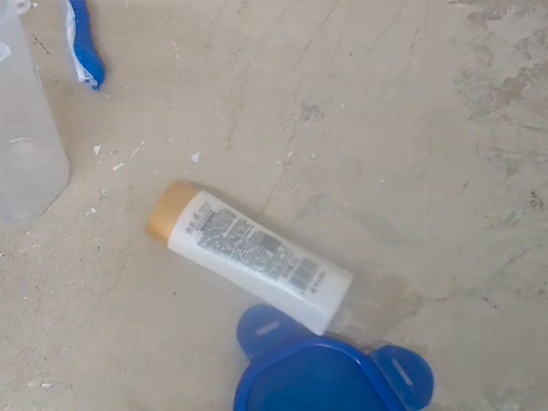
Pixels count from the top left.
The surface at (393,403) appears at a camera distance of 0.30 m.
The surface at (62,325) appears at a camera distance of 0.30 m.
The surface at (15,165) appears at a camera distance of 0.29 m.
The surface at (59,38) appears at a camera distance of 0.42 m.
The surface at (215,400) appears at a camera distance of 0.29 m.
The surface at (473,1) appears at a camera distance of 0.46 m.
